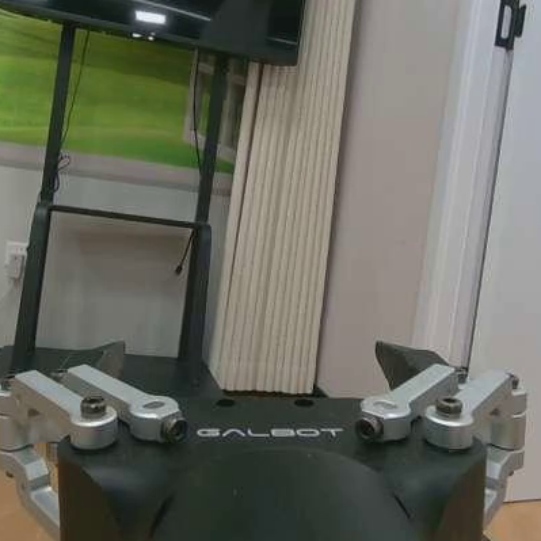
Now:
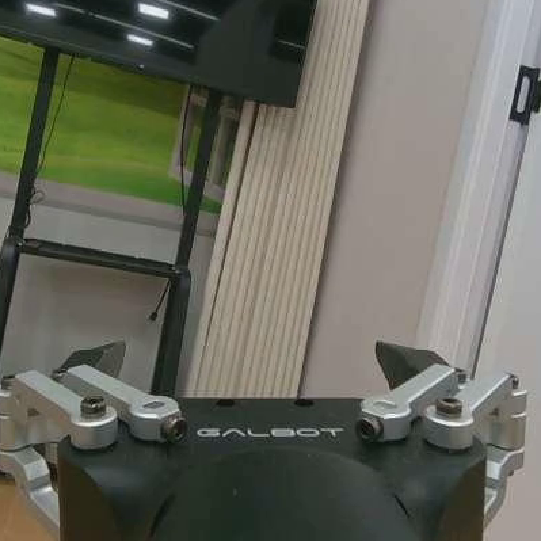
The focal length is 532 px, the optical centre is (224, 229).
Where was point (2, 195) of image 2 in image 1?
[30, 168]
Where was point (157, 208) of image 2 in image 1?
[174, 171]
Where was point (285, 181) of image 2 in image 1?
[292, 135]
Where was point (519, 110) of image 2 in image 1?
[504, 36]
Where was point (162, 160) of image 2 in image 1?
[176, 127]
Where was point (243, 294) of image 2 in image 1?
[261, 245]
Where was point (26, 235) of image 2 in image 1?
[55, 200]
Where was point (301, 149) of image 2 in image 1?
[305, 105]
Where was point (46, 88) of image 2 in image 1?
[66, 62]
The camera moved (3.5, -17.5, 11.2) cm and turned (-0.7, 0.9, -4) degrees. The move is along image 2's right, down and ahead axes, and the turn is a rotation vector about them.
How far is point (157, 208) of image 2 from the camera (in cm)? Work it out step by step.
Same point in image 1: (174, 171)
Lens distortion: small
Corrected for the turn = (174, 171) rotated by (0.7, -0.9, 4) degrees = (170, 161)
Parallax in y = 161 − 208 = -47 px
Pixels from centre = 161 − 229 = -68 px
Depth = (focal length × move down − pixels from centre × move ahead) ÷ parallax = (532 × (-17.5) − (-68) × 11.2) ÷ (-47) = (-9310 − (-761.6)) ÷ (-47) = -8548.4 ÷ (-47) = 181.9 cm
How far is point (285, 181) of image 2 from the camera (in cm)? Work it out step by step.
Same point in image 1: (292, 135)
Lens distortion: small
Corrected for the turn = (292, 135) rotated by (0.7, -0.9, 4) degrees = (290, 133)
Parallax in y = 133 − 181 = -48 px
Pixels from centre = 133 − 229 = -96 px
Depth = (focal length × move down − pixels from centre × move ahead) ÷ parallax = (532 × (-17.5) − (-96) × 11.2) ÷ (-48) = (-9310 − (-1075.2)) ÷ (-48) = -8234.8 ÷ (-48) = 171.6 cm
